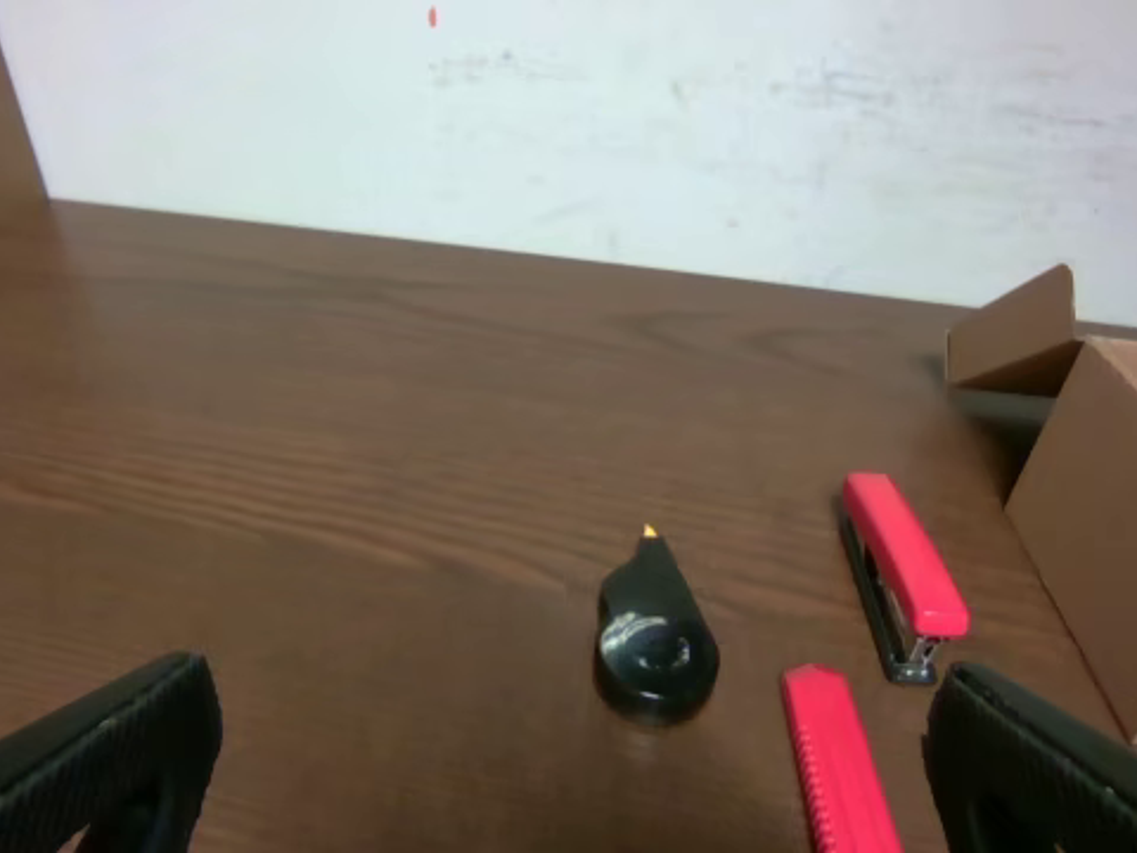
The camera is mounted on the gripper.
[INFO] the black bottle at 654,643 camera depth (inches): 11.0
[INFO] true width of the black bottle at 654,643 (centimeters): 4.3
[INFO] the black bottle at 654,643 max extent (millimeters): 63
